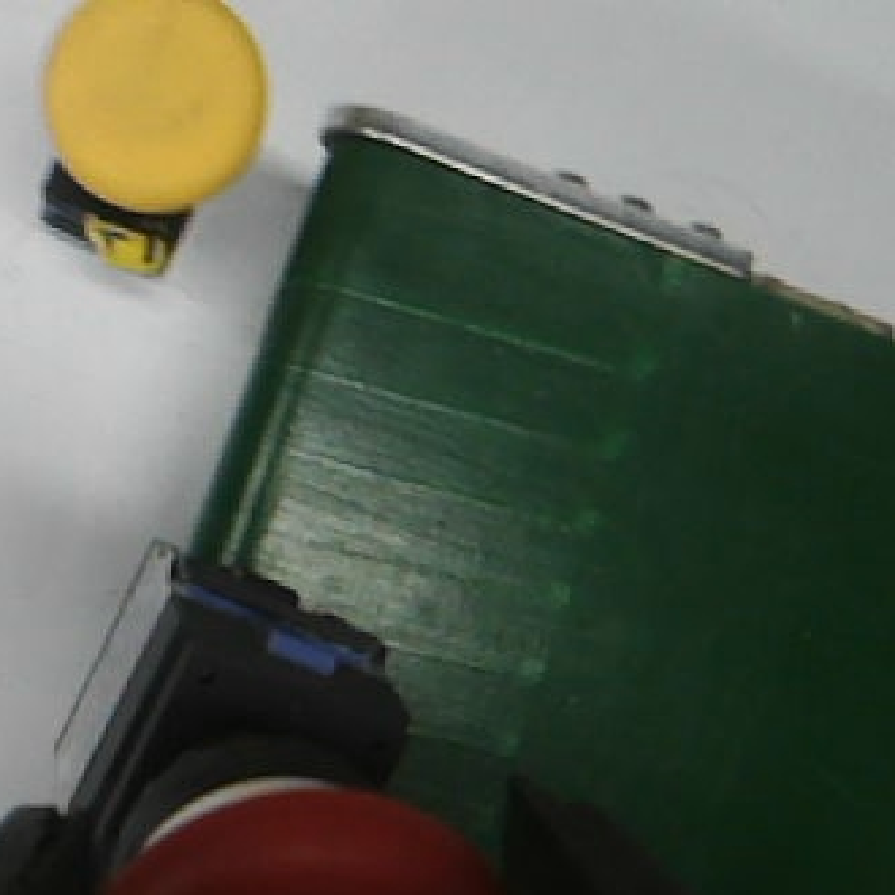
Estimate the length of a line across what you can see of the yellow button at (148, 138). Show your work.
Actual span ≈ 3.5 cm
Edges: (50, 138), (261, 138)
Span in the image = 261 - 50 = 211 px
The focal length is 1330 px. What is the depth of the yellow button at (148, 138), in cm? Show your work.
Depth = focal length · actual span / span in the image = 1330 · 3.5 / 211 = 22.1 cm
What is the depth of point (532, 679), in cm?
24.8
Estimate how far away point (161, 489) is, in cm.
30.2
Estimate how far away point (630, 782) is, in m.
0.252
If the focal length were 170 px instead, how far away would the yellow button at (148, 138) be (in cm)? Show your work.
Depth = focal length · actual span / span in the image = 170 · 3.5 / 211 = 2.8 cm
